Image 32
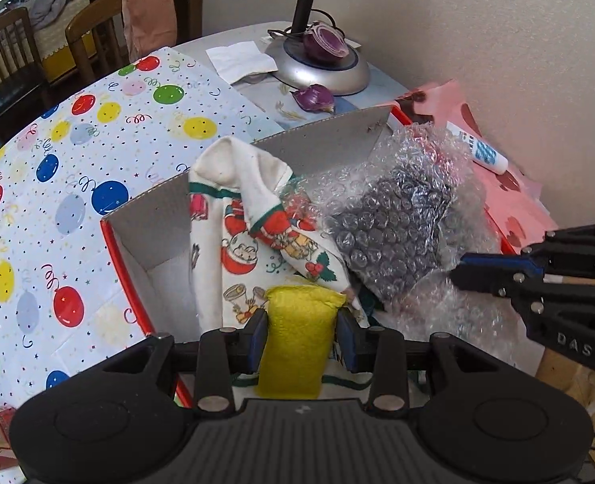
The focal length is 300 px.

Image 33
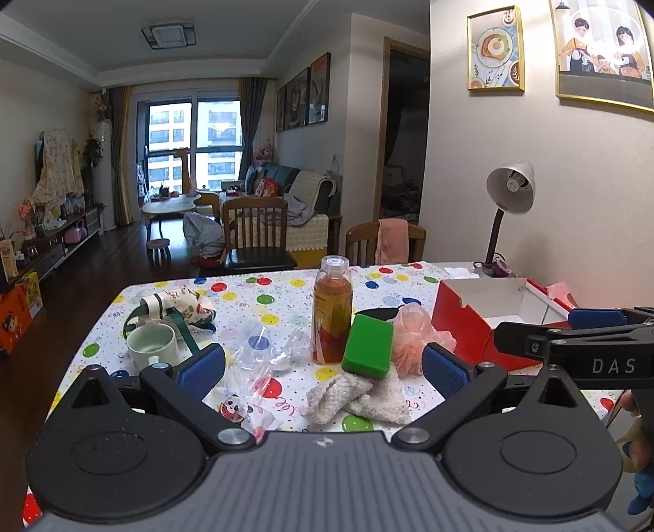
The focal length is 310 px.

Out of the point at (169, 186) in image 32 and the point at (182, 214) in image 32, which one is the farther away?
I think the point at (182, 214) in image 32.
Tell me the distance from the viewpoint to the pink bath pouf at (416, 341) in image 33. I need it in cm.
It's 48.3 cm away.
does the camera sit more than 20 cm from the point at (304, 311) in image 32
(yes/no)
no
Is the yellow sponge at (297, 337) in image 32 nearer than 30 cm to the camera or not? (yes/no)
yes
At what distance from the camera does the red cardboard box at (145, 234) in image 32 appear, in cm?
About 21.8 cm.
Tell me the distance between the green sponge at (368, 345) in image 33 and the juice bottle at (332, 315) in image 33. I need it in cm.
Close to 7.6 cm.
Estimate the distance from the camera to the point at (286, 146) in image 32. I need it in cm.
24.2 cm from the camera.
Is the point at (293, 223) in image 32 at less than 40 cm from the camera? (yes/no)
yes
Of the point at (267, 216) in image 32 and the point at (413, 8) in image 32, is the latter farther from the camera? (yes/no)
yes
